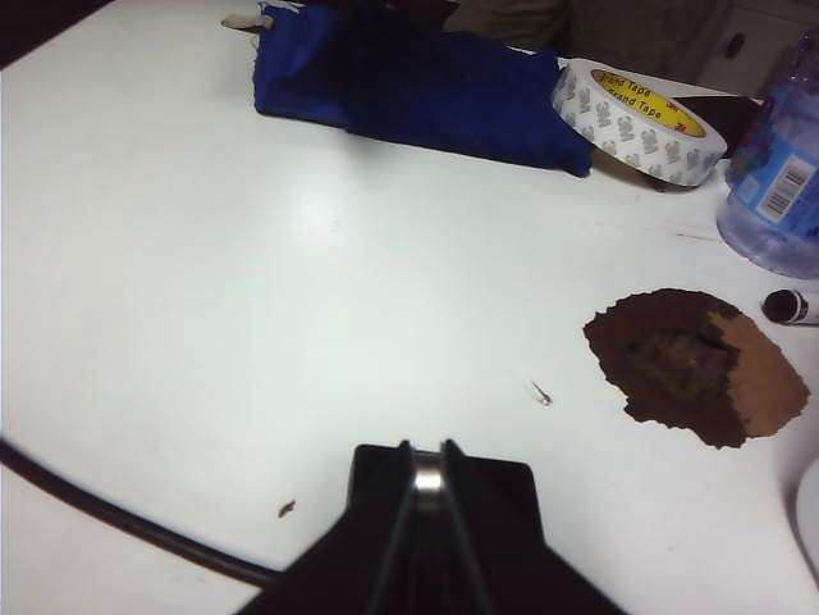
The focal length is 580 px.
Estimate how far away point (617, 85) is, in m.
0.432
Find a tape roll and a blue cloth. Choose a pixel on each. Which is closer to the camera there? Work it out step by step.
Tape roll: pixel (627, 118), depth ≈ 35.8 cm
Blue cloth: pixel (362, 71), depth ≈ 39.9 cm
Comparison: 35.8 < 39.9
Answer: tape roll
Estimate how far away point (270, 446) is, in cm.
18.6
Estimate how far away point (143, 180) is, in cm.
28.4
